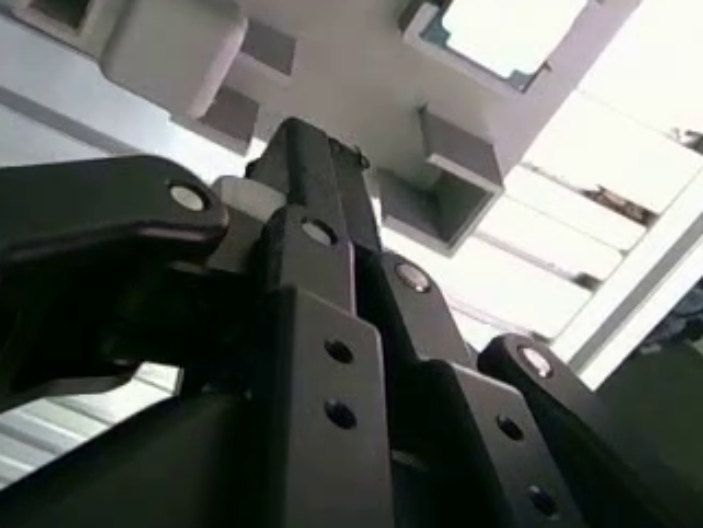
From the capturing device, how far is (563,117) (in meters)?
0.370

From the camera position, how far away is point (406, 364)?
11.0 centimetres

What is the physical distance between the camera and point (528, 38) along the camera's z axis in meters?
0.330

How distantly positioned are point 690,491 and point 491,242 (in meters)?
0.301

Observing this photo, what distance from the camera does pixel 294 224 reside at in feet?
0.414

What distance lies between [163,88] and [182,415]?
13.9 centimetres

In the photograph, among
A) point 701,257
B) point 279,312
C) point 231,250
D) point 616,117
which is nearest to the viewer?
point 279,312

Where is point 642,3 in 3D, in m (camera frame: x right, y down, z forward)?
(0.112, -0.101, 0.344)

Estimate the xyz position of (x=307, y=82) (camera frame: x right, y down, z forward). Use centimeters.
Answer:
(-1.8, -7.5, 35.4)

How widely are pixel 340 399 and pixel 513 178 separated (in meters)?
0.313

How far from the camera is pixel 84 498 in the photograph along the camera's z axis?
6.9 cm

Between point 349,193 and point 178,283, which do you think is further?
point 349,193

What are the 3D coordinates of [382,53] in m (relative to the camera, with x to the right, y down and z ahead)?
(0.012, -0.084, 0.347)

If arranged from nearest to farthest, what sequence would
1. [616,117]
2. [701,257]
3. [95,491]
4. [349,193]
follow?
[95,491]
[349,193]
[616,117]
[701,257]

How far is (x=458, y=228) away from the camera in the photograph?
0.352 metres

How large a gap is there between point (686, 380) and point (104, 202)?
156.1cm

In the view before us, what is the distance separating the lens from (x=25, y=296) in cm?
9.3

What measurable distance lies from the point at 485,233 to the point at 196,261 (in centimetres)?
30.0

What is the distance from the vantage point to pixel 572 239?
40.5 cm

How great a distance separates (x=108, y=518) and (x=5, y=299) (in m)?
0.031

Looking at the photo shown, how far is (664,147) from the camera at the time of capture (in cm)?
37.9

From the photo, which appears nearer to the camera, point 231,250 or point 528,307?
point 231,250

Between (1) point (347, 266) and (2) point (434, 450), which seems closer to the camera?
(2) point (434, 450)
